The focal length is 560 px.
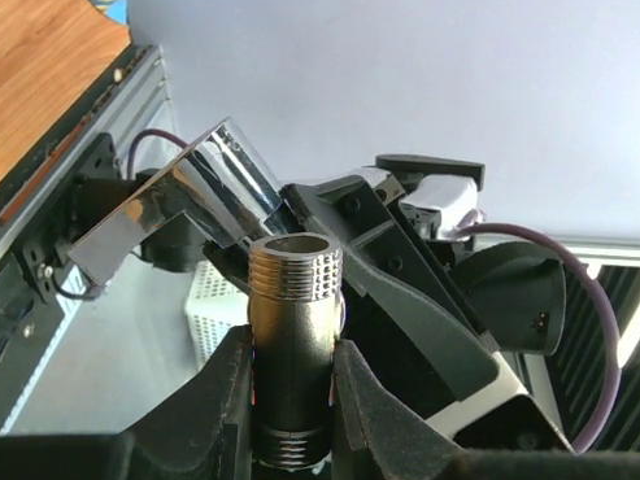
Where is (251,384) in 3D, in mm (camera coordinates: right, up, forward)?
(-13, -26, 100)

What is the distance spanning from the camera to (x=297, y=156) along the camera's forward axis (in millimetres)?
842

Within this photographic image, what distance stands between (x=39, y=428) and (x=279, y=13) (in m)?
0.54

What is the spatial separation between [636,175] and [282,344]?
84.1cm

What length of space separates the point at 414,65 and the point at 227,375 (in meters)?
0.70

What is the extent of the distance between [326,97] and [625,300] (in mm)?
3703

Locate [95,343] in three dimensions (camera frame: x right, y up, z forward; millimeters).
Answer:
(-244, -112, 592)

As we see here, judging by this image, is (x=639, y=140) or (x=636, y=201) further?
(x=636, y=201)

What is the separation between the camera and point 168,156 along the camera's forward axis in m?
0.79

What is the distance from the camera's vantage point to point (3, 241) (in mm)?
430

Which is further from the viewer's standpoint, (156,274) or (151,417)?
(156,274)

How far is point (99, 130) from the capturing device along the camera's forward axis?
0.59 metres

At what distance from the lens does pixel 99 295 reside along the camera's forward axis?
0.60 m

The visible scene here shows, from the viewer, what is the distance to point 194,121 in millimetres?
818

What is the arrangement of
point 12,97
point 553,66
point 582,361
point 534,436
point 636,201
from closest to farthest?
1. point 534,436
2. point 12,97
3. point 553,66
4. point 636,201
5. point 582,361

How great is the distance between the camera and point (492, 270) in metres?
0.31

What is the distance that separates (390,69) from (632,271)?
3.60m

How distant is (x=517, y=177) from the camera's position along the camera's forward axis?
83.4cm

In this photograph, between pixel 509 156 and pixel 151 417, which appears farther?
pixel 509 156

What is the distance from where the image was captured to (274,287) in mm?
119

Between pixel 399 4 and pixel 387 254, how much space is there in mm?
551

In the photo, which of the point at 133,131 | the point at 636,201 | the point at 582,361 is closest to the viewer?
the point at 133,131

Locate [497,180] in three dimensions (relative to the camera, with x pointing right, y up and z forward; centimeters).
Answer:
(26.1, 8.6, 84.1)
